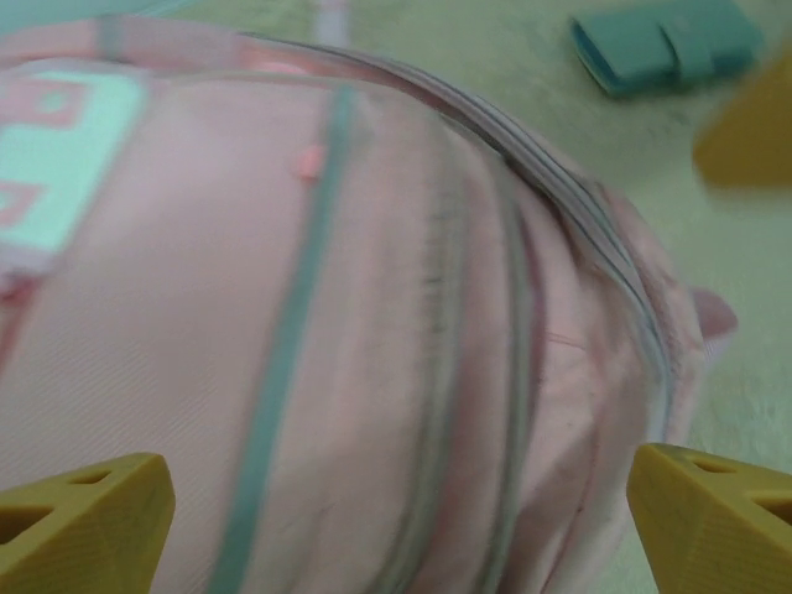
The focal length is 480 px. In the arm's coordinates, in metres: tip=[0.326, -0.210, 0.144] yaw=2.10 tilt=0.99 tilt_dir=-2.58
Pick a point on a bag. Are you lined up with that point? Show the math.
Bag: pixel (301, 275)
Where the gripper would land if it went straight down: (405, 510)
Error right in the picture ≈ -0.037 m
Error up in the picture ≈ 0.077 m
Picture right, in the arm's axes = (cos(yaw), sin(yaw)) = (cos(2.10), sin(2.10)) = (-0.505, 0.863)
Picture up, in the arm's axes = (-sin(yaw), cos(yaw)) = (-0.863, -0.505)
Move = error right × picture right + error up × picture up = -0.037 × (-0.505, 0.863) + 0.077 × (-0.863, -0.505) = (-0.048, -0.071) m
Target = tip + move = (0.326, -0.210) + (-0.048, -0.071) = (0.278, -0.281) m
Distance to move = √((-0.048)² + (-0.071)²) = 0.086 m
Lined up (within 0.02 m)? 0.086 ≥ 0.02, so no
